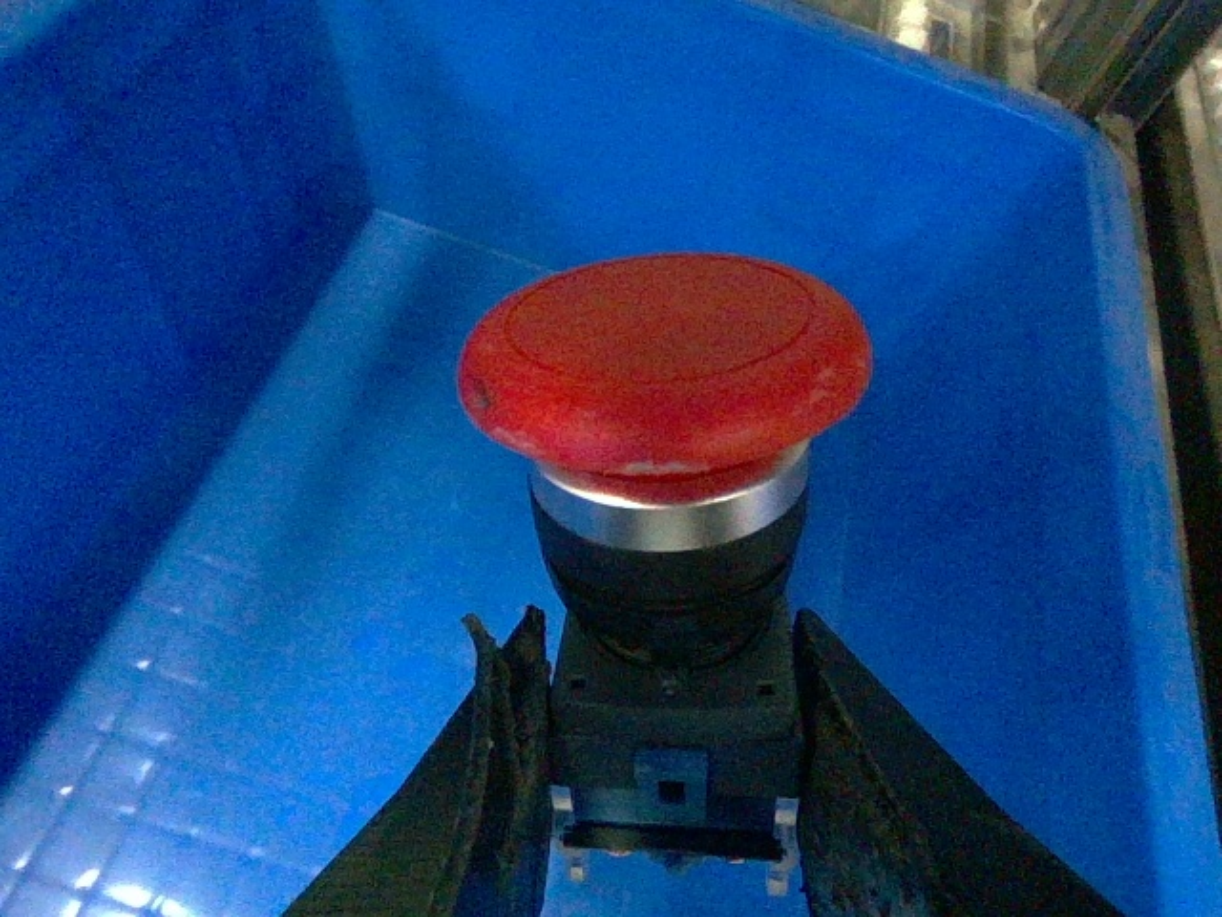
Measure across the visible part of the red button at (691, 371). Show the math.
Real size ~ 3.9 cm
Edge pixels: (459, 371), (869, 371)
Apparent size = 869 - 459 = 410 px
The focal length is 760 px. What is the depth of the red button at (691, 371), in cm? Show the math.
Depth = focal length * real size / apparent size = 760 * 3.9 / 410 = 7.2 cm
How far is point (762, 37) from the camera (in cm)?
27.5
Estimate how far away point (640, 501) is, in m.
0.071
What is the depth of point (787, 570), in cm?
8.4
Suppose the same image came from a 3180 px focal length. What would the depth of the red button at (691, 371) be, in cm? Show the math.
Depth = focal length * real size / apparent size = 3180 * 3.9 / 410 = 30.2 cm
